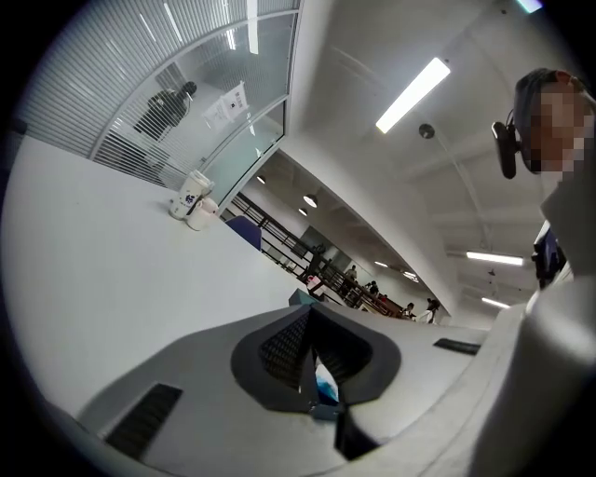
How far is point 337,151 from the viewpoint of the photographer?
2.317 metres

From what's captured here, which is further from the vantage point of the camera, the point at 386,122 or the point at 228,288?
the point at 386,122

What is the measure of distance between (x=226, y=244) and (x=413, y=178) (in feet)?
11.186

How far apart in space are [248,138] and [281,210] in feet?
10.016

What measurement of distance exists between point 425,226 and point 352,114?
118.57 inches

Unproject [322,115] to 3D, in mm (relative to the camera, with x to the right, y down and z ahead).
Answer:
(373, -2346, 2197)

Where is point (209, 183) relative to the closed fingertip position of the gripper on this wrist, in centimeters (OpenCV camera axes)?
(-35.8, -25.4, 34.2)

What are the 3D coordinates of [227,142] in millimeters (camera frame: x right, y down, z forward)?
(-783, -990, 1187)

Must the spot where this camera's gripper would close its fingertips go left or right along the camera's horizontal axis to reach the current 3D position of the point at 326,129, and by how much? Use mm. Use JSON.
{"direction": "right", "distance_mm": 426}

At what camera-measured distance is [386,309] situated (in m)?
2.870

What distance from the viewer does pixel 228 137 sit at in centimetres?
115.1

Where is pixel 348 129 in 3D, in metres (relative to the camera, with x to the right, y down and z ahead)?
(0.881, -2.088, 2.263)

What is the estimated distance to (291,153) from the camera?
217.3cm

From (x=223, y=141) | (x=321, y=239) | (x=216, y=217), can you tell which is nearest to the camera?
(x=216, y=217)

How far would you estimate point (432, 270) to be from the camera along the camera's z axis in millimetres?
2998

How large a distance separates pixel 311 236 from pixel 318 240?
0.944ft

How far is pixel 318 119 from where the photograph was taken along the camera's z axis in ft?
7.201

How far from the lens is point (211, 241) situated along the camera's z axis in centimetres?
50.4

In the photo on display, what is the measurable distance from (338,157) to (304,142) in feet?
2.192

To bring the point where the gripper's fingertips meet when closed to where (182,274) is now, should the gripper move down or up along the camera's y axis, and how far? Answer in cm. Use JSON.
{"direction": "down", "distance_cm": 3.0}

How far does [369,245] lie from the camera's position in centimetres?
452.7

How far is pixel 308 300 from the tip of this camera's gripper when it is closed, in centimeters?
41.3

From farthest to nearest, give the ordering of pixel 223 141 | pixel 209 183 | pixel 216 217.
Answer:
pixel 223 141
pixel 216 217
pixel 209 183

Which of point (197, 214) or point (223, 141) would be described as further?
point (223, 141)

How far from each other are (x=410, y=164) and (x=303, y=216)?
10.681 ft

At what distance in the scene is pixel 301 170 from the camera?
2.326m

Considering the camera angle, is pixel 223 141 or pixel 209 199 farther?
pixel 223 141
